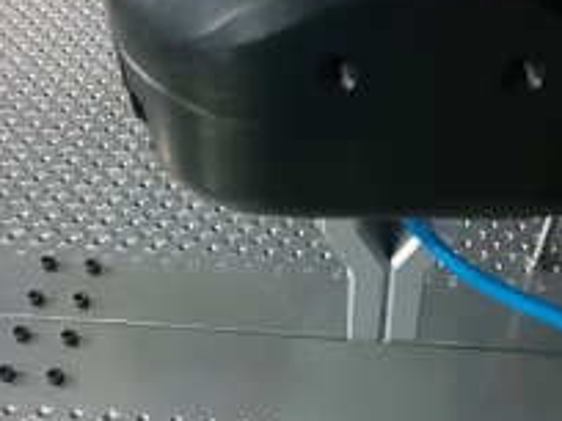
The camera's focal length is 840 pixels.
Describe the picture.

A close view shows a dark rounded part with grey fingers below it and a blue cable beside them, over a metal surface full of small holes with eight black pegs at the left.

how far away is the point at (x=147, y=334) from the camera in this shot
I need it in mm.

538 millimeters or so.

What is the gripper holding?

Nothing that can be seen

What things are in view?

A perforated metal surface, small black pegs, a blue cable, a large dark rounded part and grey gripper fingers.

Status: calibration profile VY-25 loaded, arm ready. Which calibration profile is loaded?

The loaded calibration profile is VY-25.

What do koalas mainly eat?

Koalas mainly eat eucalyptus leaves.

